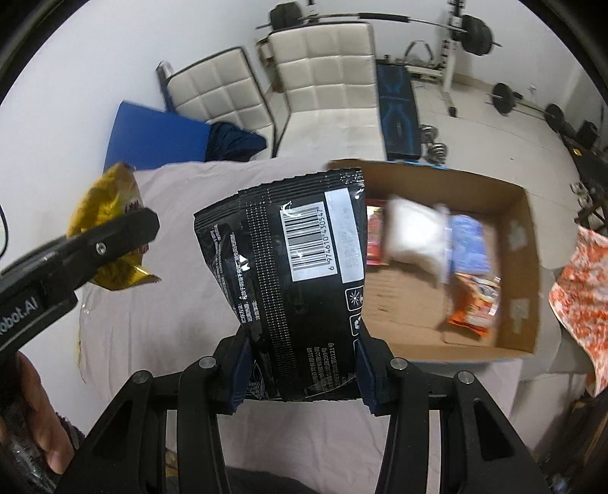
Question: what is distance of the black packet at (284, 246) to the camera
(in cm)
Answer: 9.6

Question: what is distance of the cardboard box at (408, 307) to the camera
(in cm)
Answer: 33.7

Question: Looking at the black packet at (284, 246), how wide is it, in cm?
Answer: 6.0

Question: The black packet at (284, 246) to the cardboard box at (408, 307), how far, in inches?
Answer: 12.2

